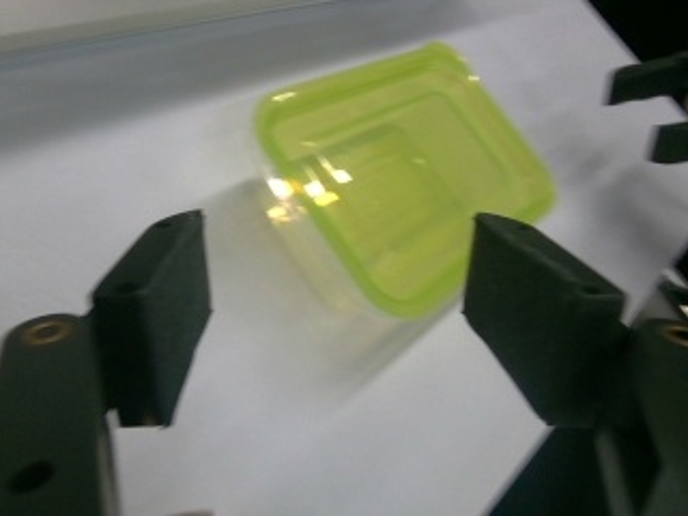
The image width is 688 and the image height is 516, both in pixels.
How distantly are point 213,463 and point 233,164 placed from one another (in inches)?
5.35

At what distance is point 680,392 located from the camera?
0.066 metres

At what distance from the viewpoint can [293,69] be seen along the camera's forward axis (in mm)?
275

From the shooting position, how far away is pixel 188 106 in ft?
0.750

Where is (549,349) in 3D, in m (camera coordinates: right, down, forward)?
(0.036, 0.016, 0.086)

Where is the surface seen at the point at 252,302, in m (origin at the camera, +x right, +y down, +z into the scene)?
(-0.041, 0.019, 0.203)

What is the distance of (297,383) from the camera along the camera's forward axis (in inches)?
7.81

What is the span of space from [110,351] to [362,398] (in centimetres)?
15.3

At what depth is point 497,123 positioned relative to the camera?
0.876 ft

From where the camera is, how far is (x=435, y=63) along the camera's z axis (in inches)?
10.34

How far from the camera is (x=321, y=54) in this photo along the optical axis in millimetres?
293

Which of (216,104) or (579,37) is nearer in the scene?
(216,104)

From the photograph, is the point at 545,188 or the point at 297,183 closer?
the point at 297,183

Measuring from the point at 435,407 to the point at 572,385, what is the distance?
0.152 m

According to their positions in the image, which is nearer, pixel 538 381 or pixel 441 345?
pixel 538 381

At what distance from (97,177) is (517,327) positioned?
176 mm

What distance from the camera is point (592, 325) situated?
80 millimetres
